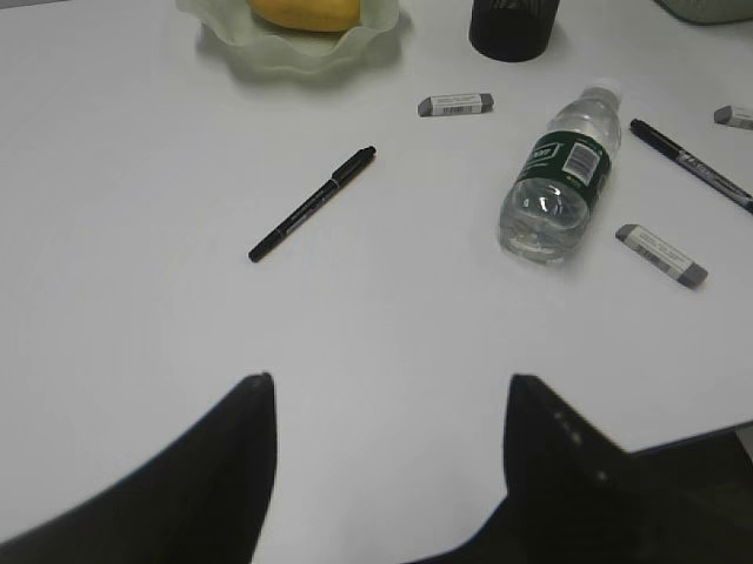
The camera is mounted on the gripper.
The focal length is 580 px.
**To bring the yellow mango toward the bottle at pixel column 547, row 208, should the gripper drag it leftward in the image?
(A) yes
(B) no**
(B)

**If this photo were flipped top-to-bottom, on which side of centre would the bottle at pixel column 547, row 208 be: left or right?
(A) left
(B) right**
(B)

**If the yellow mango were pushed toward the left edge of the photo, would it get horizontally farther from the eraser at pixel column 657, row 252?
(A) no
(B) yes**
(B)

**In which direction, left or right, would the eraser travel across the frame if it were taken away from the middle?
(A) left
(B) right**
(B)

